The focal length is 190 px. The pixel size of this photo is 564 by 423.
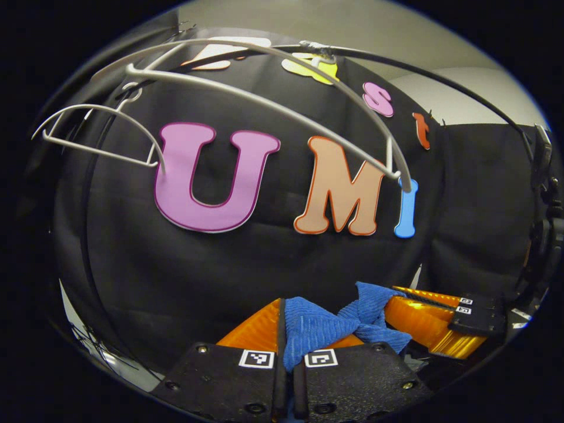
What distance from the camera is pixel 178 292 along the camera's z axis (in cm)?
42.2

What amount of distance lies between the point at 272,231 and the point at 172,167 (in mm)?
319

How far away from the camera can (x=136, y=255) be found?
0.380 m

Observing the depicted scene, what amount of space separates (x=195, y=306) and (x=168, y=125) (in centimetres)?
56.8

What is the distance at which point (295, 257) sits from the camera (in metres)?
0.518

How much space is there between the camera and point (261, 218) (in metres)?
0.477

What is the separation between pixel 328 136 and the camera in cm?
15.2

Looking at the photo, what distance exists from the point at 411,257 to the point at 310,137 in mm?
773

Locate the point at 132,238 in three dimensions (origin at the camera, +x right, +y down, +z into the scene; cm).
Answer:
(-39.5, 7.9, 37.5)

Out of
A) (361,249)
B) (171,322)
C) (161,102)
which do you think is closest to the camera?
(161,102)

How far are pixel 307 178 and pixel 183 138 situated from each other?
0.351 metres

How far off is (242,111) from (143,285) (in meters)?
0.611

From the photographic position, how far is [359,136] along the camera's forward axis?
0.567 m

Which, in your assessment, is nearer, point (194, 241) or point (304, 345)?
point (304, 345)

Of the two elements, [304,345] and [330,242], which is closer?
[304,345]

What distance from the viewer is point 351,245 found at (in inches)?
22.82

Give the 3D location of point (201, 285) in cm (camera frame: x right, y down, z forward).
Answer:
(-22.0, 22.8, 44.3)

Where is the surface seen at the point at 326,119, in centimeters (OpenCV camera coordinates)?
(14.0, -33.2, 52.0)

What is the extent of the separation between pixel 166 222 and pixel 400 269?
0.925 metres

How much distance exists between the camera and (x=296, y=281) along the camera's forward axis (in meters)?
0.529

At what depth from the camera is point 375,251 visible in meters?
0.624

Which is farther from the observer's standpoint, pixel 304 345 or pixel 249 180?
pixel 249 180

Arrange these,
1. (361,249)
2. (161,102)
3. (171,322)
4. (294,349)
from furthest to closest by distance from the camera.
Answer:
1. (361,249)
2. (171,322)
3. (161,102)
4. (294,349)
